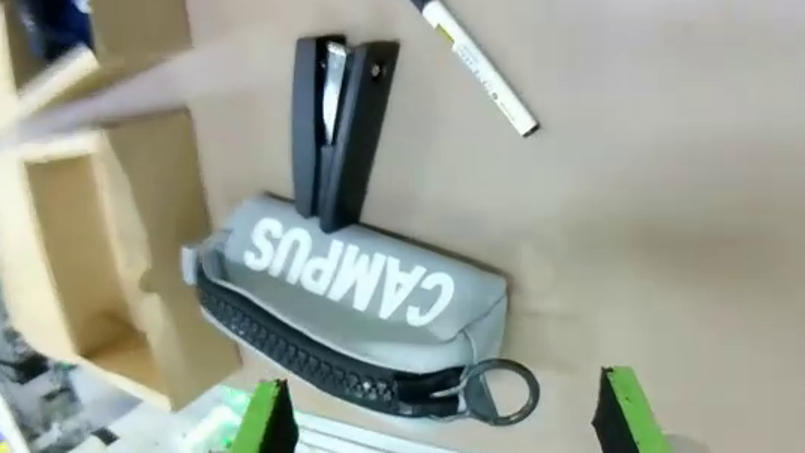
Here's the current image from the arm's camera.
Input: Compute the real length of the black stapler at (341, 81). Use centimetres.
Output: 11.1 centimetres
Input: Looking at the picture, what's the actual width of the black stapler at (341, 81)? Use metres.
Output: 0.052 metres
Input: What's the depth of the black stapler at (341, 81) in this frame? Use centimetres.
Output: 29.8 centimetres
